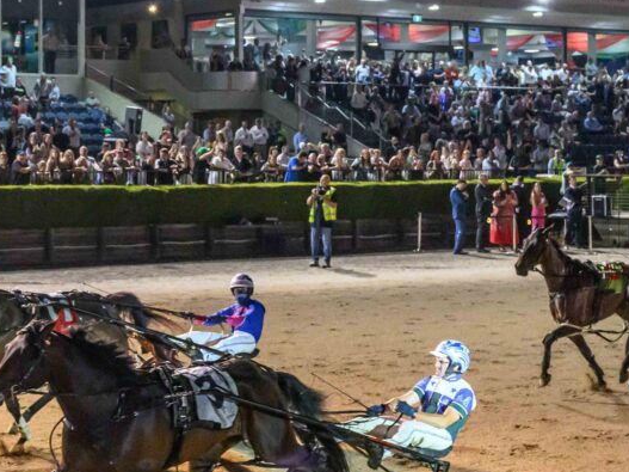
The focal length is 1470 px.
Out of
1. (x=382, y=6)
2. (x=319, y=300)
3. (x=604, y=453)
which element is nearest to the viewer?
(x=604, y=453)

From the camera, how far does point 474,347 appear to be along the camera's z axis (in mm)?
16590

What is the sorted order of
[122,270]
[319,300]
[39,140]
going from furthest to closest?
[39,140] → [122,270] → [319,300]

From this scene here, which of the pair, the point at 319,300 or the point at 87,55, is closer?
the point at 319,300

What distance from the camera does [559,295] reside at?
14.2 m

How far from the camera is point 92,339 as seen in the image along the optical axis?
7896 millimetres

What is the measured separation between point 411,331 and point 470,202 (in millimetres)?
13814

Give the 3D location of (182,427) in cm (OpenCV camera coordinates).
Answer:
(-70, 100, 773)

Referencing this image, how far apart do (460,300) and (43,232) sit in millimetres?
8104

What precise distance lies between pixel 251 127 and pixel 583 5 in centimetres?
1605

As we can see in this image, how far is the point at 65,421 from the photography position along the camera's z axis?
7.82 m

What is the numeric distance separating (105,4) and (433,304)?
25.8 metres

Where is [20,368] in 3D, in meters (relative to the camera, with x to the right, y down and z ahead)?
(-1.48, 0.67, 7.40)

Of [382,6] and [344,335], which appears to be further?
[382,6]

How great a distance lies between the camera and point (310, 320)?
18495 millimetres

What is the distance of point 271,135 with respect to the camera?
115ft

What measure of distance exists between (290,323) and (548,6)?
2974 cm

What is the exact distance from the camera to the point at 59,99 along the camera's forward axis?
35273 mm

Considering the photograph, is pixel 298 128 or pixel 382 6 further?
pixel 382 6

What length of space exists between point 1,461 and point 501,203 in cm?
1946

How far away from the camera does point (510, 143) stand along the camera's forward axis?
1458 inches

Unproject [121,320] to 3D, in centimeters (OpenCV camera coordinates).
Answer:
(-132, 58, 999)

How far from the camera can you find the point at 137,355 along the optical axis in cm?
941
